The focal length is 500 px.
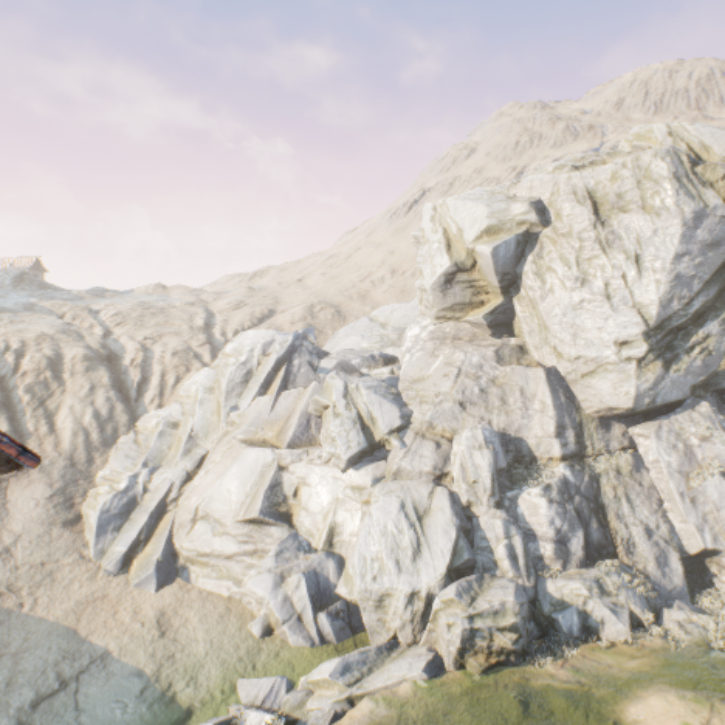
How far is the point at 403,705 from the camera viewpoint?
17.1 m

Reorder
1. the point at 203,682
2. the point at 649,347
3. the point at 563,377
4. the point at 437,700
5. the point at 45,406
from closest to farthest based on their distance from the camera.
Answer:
the point at 437,700
the point at 203,682
the point at 649,347
the point at 563,377
the point at 45,406

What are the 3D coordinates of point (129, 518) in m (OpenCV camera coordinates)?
(-11.83, 7.88, 27.27)

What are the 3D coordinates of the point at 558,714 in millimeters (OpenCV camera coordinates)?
(6082, 10782, 15605)

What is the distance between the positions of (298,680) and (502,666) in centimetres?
752

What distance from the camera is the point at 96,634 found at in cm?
2173

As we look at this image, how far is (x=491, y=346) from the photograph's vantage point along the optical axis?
96.8 feet

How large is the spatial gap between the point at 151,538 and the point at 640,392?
83.6 ft

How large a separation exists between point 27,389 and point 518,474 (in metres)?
32.0

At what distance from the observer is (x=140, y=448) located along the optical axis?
3212 centimetres

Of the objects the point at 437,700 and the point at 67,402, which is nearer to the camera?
the point at 437,700

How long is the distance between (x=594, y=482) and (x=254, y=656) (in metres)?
16.8

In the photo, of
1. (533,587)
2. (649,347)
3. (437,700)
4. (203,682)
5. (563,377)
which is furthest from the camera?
(563,377)

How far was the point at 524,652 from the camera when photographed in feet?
61.0

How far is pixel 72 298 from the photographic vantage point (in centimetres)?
6072

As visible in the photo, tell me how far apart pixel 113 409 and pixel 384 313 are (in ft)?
69.7

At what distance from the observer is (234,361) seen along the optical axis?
34.1 metres

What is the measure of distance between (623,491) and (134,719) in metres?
21.8

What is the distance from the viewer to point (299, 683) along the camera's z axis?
61.9 ft

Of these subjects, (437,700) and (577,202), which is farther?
(577,202)

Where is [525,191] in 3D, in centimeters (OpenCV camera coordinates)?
(1057, -1107, 3046)

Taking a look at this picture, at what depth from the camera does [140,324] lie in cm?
4918
